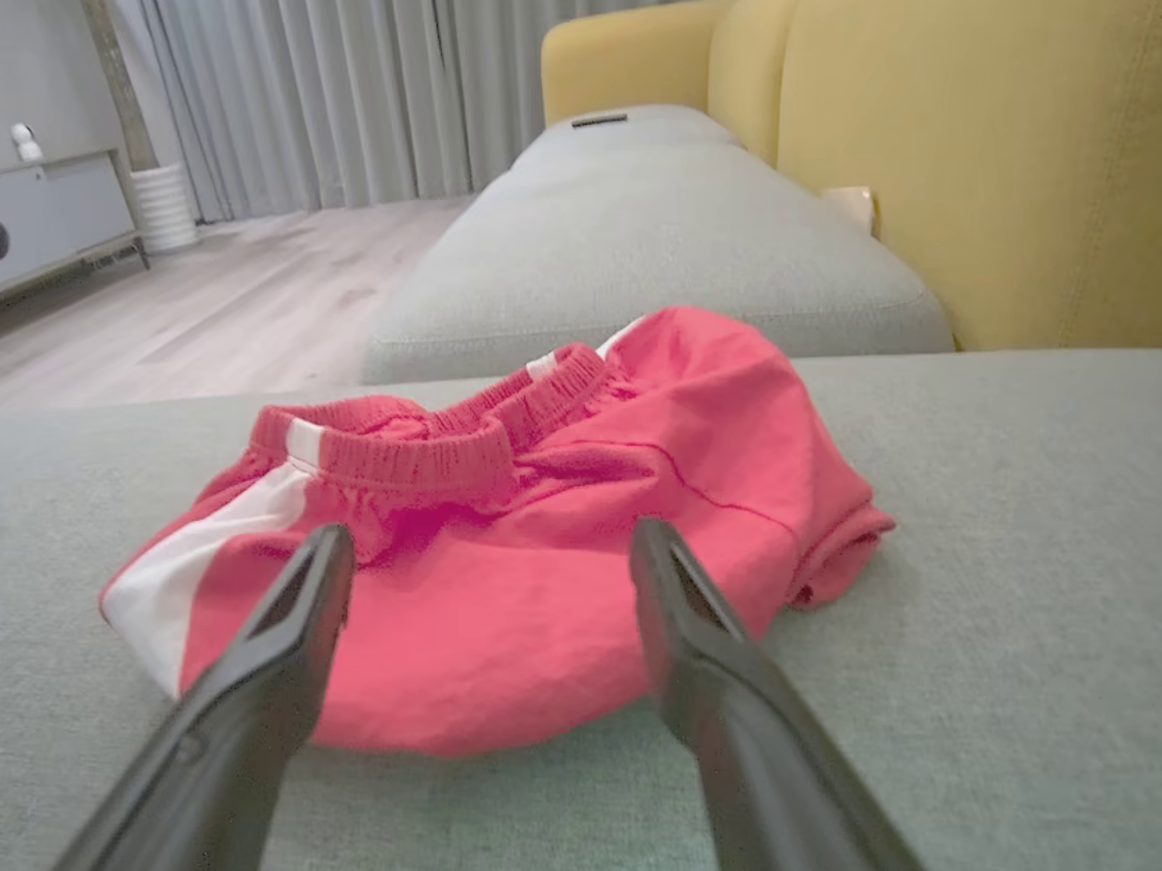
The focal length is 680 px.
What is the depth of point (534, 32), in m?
3.305
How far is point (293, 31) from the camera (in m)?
3.468
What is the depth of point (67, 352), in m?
2.055
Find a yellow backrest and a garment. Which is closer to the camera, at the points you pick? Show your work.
Yellow backrest: at (1091, 127), depth ~ 45.5 cm
Garment: at (549, 588), depth ~ 18.9 cm
Depths: 18.9 < 45.5
Closer to the camera: garment
